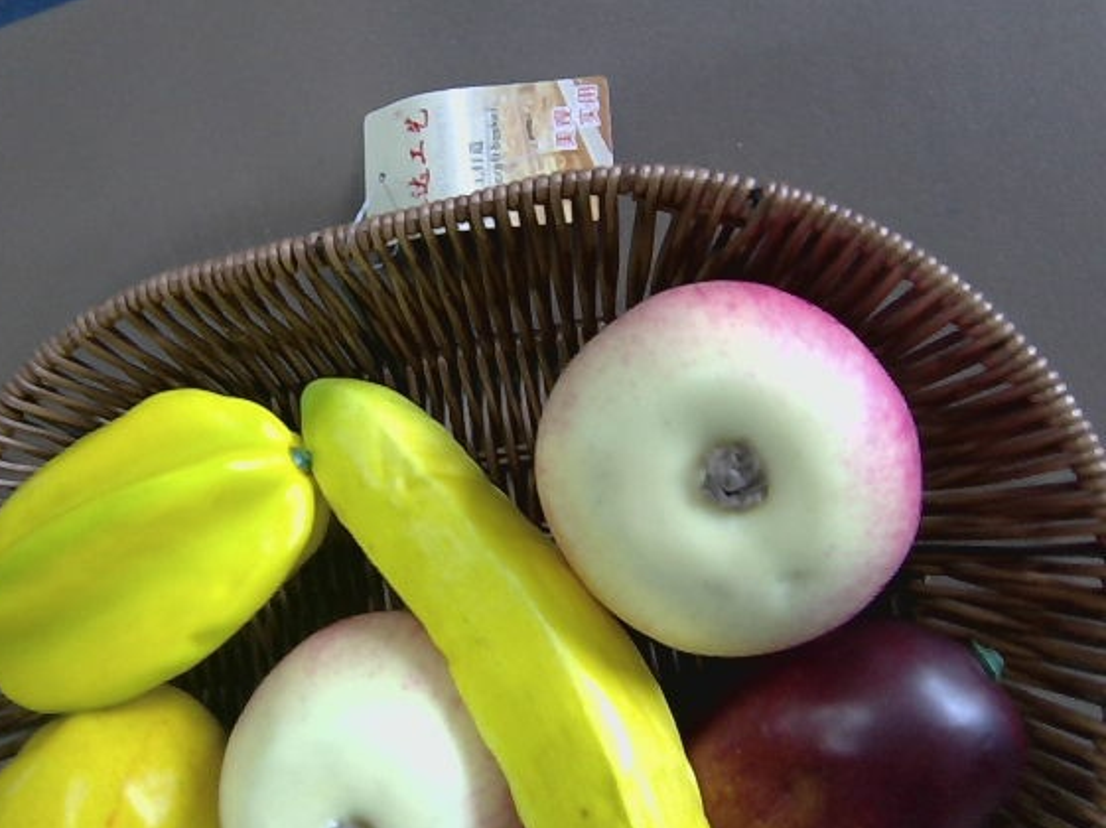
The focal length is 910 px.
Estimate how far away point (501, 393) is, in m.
0.259
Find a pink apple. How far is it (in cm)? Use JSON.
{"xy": [732, 460], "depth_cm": 17.6}
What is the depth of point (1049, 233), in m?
0.235
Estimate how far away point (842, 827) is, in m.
0.191
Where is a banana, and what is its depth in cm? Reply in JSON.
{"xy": [560, 694], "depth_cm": 18.6}
